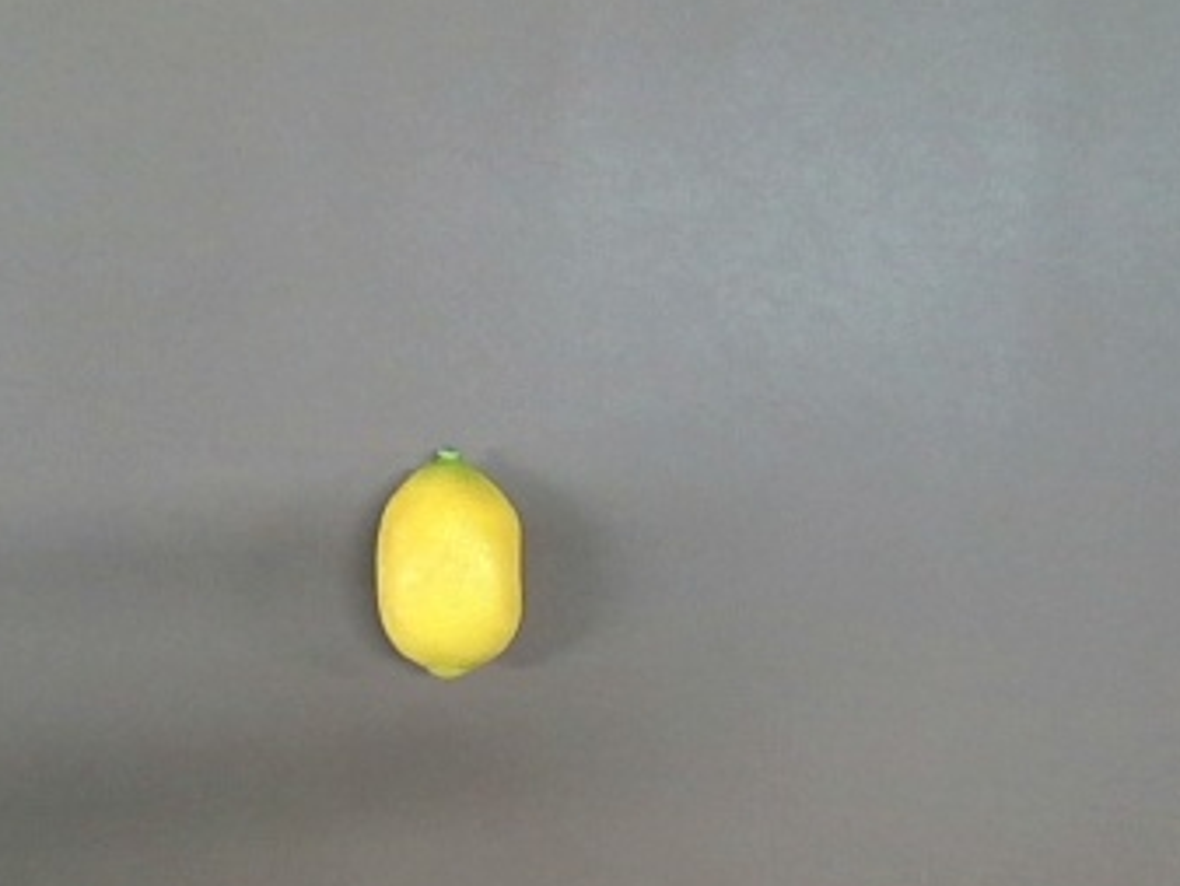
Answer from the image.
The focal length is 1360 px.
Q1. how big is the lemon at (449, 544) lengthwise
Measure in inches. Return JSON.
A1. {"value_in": 3.7}

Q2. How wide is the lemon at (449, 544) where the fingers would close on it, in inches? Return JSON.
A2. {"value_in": 2.2}

